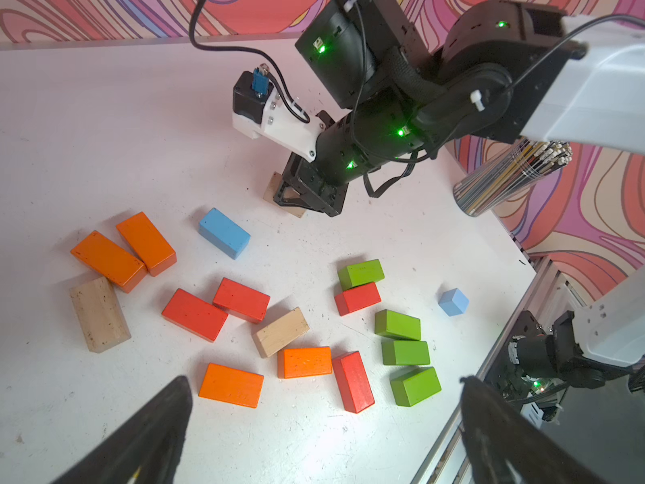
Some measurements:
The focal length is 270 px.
In this picture, the plain wooden block @ [93, 296] is left of the gripper or right?
A. left
B. right
-> A
In this picture, the orange brick @ [136, 229] is left of the gripper or right?
A. right
B. left
-> B
In this picture, the light blue wooden brick @ [225, 234] is left of the gripper or right?
A. left
B. right
-> A
Please tell me the depth of the light blue wooden brick @ [225, 234] as seen from the camera.
A. 16cm
B. 34cm
C. 70cm
-> B
How much further along its pointing direction must the tool tip go to reach the level of the plain wooden block @ [93, 296]?
A. 21cm
B. 14cm
-> B
How far is it, along the gripper's heading, from the fingertips to the orange brick @ [136, 229]?
A. 21cm
B. 32cm
-> A
